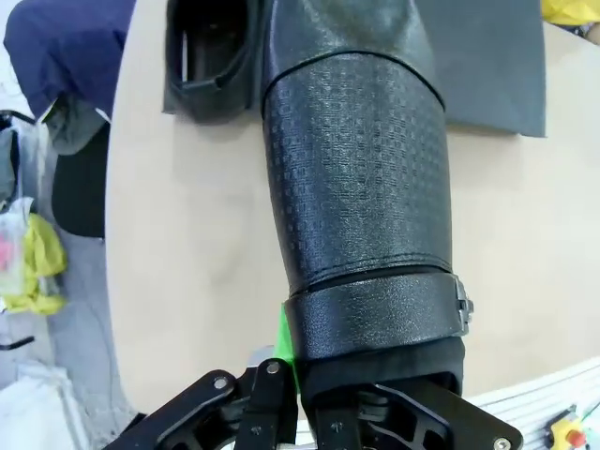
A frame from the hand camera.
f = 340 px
From this vantage point, how far off is the surface at (x=385, y=55)?
114mm
In this picture, how far from the camera is the surface at (x=532, y=19)?
298mm
What's the camera's distance to the surface at (x=277, y=277)?
378mm
How much farther than the surface at (x=172, y=384) is the surface at (x=522, y=399) from the camera?
175mm
How big is the depth gap between the surface at (x=44, y=148) and the surface at (x=360, y=286)?
1089mm
How far off is the surface at (x=385, y=55) from the surface at (x=172, y=384)?
409mm
Estimate the distance that separates the surface at (x=277, y=277) and the surface at (x=532, y=19).
456mm
